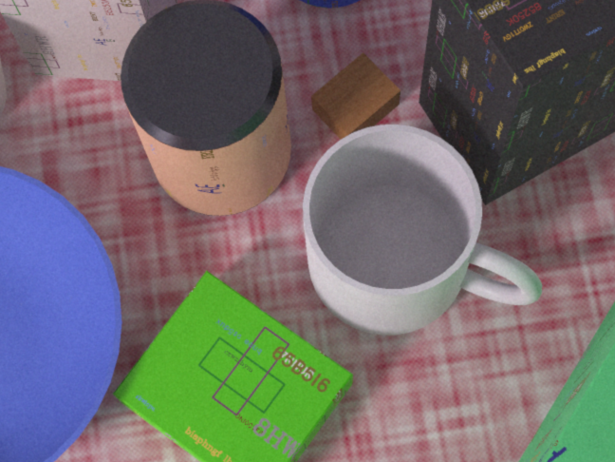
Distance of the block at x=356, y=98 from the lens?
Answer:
72.0 centimetres
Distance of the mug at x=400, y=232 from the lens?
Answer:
71.6 centimetres
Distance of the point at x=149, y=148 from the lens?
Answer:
65.6 centimetres
